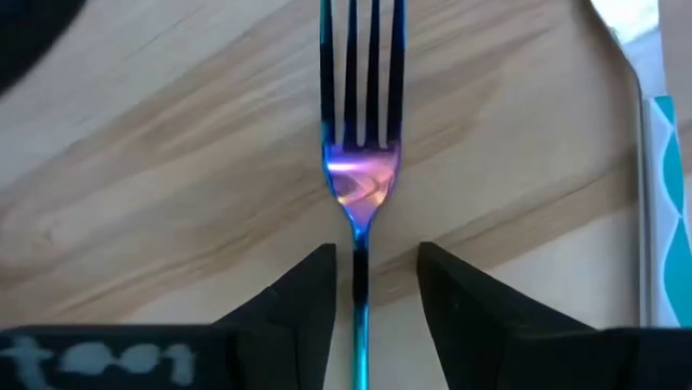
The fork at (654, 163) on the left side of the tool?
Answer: No.
